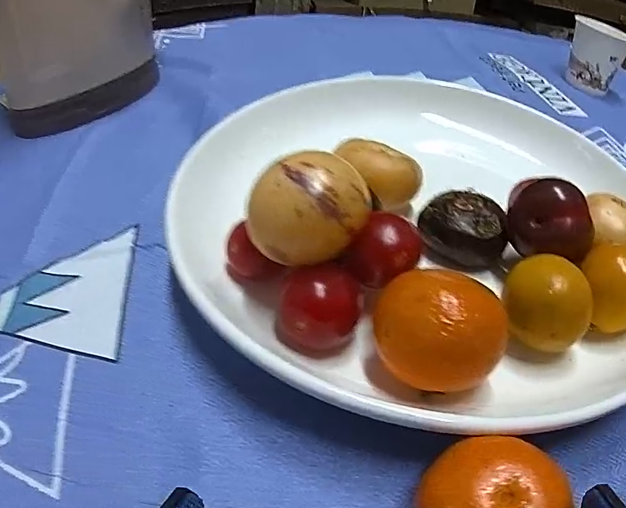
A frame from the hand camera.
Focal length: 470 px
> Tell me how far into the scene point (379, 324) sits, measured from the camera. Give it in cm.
14.7 cm.
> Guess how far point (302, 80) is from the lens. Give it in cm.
40.4 cm.
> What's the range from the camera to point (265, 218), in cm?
16.0 cm.
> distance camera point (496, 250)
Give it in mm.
196 mm.
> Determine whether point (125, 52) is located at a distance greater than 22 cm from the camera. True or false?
True.
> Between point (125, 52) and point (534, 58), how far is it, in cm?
47.1 cm.
